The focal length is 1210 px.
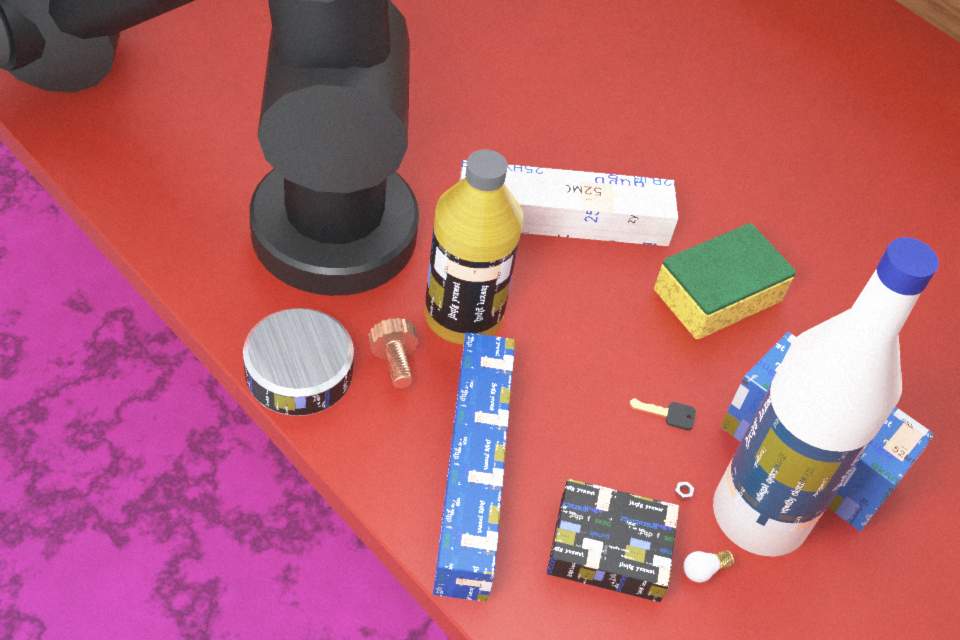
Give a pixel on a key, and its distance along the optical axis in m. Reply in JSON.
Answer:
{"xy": [671, 413], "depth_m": 0.976}

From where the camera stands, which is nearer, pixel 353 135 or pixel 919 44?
pixel 353 135

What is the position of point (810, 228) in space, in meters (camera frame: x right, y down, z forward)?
(0.308, -0.085, 1.126)

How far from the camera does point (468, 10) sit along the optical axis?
1.269m

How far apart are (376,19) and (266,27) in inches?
15.92

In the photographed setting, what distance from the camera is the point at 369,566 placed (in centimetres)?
164.8

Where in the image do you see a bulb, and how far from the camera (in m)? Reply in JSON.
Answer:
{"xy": [706, 564], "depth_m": 0.875}

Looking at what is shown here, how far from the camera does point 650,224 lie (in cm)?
107.0

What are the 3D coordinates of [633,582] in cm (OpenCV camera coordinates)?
(10.9, 18.7, 86.1)

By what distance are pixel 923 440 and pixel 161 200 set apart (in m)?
0.660

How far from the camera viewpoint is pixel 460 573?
830mm

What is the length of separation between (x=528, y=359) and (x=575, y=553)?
0.632 feet

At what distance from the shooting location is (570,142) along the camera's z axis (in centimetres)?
116.3

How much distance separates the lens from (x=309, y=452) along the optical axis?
3.024 ft

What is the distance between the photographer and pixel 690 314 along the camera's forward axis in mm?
1021

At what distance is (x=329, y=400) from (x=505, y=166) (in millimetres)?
226

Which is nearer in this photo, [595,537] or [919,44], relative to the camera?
[595,537]

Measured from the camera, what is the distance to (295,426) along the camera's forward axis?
934mm

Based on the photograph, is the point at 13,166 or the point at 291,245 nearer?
the point at 291,245
